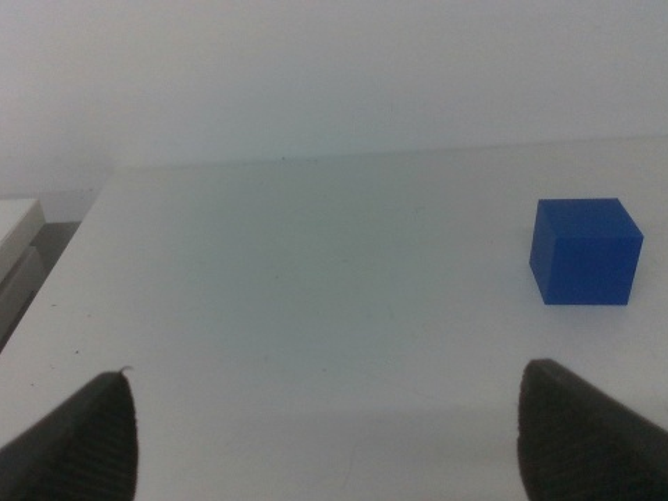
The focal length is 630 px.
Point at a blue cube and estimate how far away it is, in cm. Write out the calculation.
Position in the image: (589, 237)
Opposite edges: (532, 251), (639, 251)
Apparent span = 639 - 532 = 107 px
True span ~ 6.6 cm
Depth = focal length * true span / apparent span = 630 * 6.6 / 107 = 38.9 cm
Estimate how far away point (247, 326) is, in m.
0.416
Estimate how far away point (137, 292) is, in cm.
45.8
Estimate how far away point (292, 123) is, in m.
0.620
